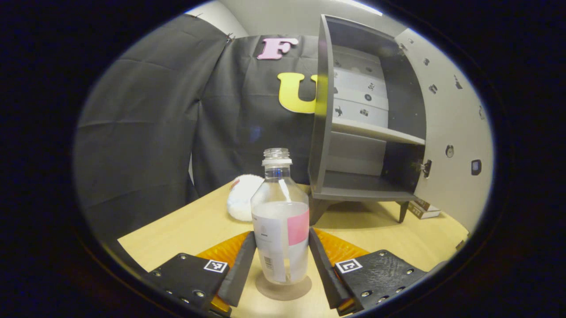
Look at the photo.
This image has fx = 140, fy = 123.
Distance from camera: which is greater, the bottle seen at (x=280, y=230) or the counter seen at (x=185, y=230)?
The counter

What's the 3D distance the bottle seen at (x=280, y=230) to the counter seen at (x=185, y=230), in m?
About 0.362 meters

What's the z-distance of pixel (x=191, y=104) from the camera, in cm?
About 74.5 centimeters

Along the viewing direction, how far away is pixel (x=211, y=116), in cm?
About 82.8 centimeters

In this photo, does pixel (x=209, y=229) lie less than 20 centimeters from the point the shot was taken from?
No

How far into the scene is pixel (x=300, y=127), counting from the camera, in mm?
About 783 millimeters

